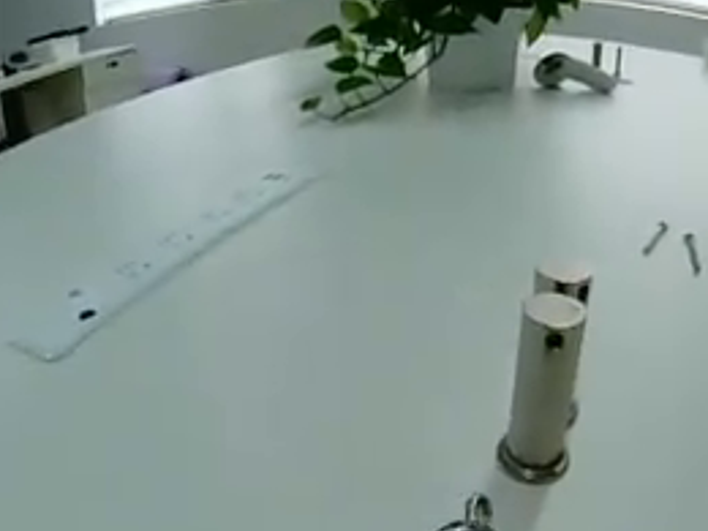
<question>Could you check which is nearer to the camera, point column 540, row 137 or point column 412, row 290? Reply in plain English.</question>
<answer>Looks like point column 412, row 290.</answer>
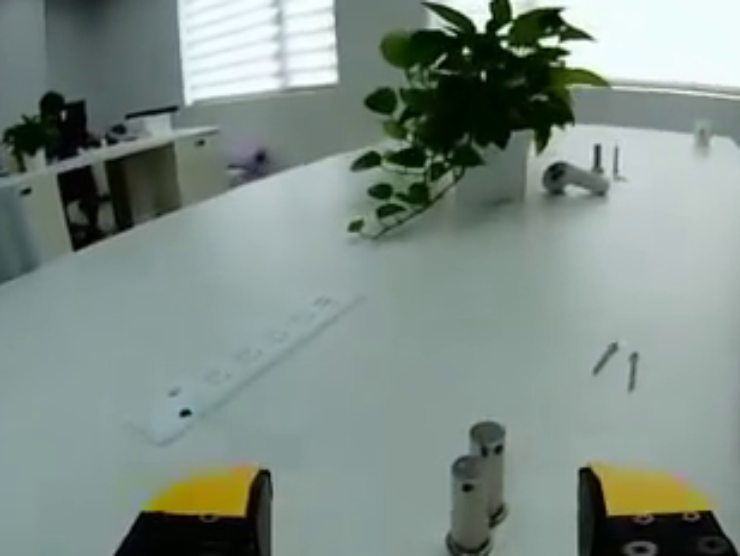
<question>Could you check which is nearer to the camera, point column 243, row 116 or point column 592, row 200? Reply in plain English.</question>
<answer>Looks like point column 592, row 200.</answer>
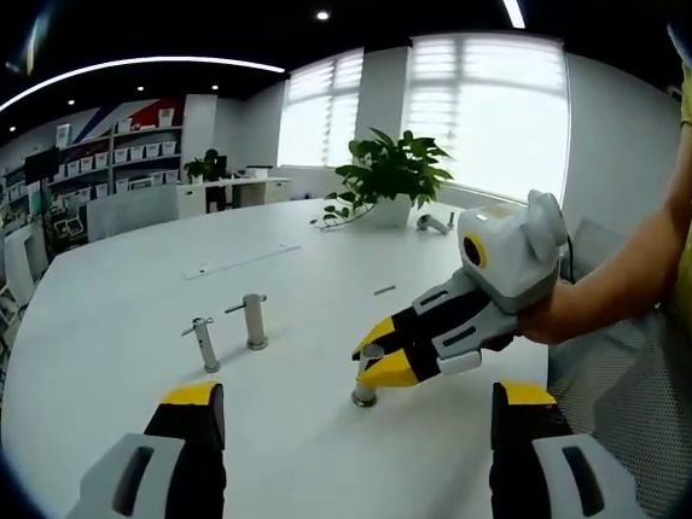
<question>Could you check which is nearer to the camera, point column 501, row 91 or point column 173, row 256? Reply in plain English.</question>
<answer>Looks like point column 173, row 256.</answer>
